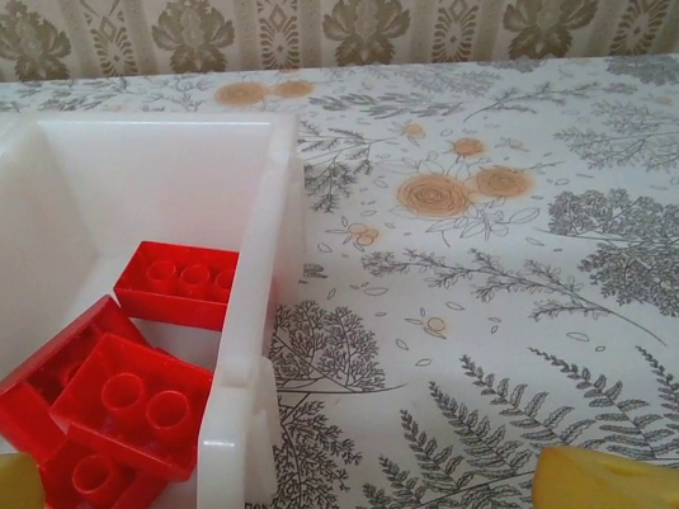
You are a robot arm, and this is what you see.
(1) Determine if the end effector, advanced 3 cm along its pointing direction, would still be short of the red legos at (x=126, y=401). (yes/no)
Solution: yes
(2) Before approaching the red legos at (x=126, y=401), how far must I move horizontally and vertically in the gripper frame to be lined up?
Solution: left: 5.0 cm; down: 2.7 cm
